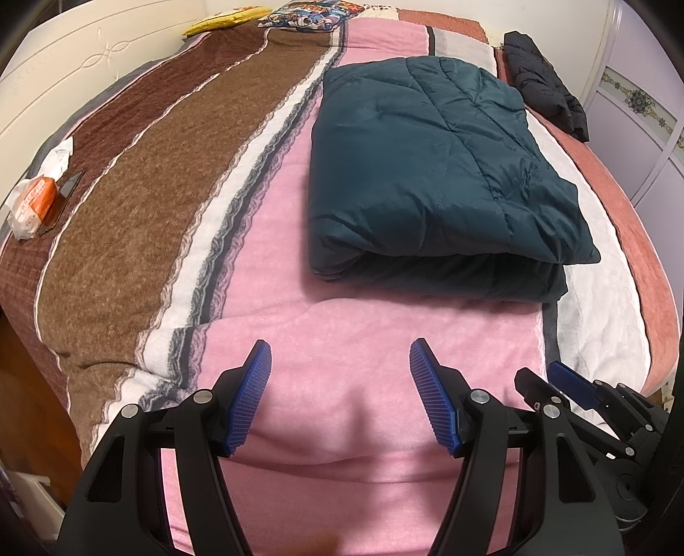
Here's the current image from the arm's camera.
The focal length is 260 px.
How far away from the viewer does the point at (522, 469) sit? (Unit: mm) 53 millimeters.
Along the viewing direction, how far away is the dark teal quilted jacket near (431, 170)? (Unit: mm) 154 millimeters.
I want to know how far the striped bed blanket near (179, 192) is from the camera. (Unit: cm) 26.5 centimeters.
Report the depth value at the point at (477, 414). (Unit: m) 0.064 meters.
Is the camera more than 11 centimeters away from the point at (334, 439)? Yes.
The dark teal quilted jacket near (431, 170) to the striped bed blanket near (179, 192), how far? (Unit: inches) 11.1 inches.
